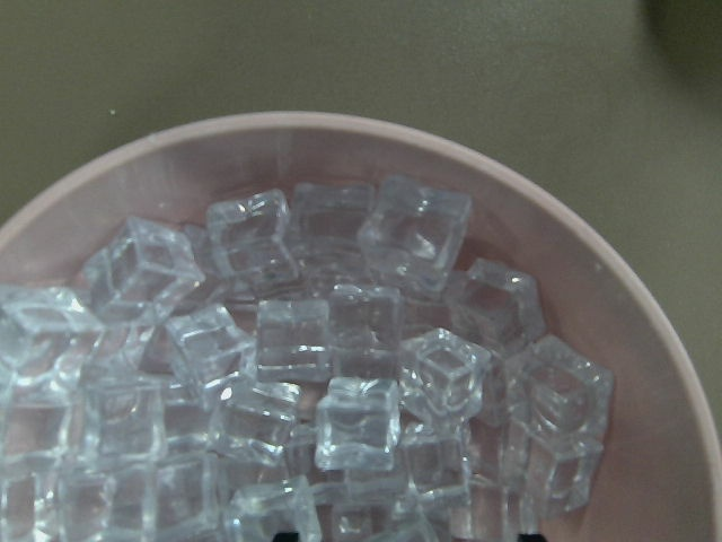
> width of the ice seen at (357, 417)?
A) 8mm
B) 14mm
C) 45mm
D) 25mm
D
